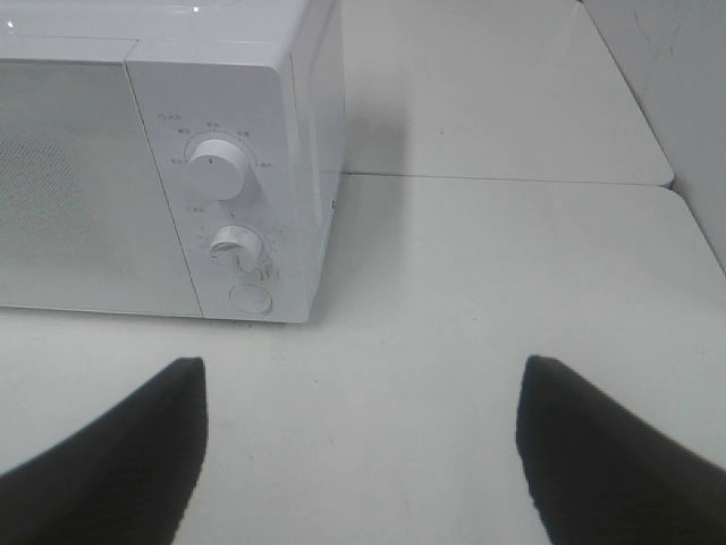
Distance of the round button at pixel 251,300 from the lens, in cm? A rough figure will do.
47cm.
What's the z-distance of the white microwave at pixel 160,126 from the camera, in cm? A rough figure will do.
36cm.
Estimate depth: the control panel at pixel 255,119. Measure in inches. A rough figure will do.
14in.
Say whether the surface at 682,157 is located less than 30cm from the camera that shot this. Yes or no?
No.
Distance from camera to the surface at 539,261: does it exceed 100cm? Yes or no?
No.
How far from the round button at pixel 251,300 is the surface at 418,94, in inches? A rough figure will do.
18in.
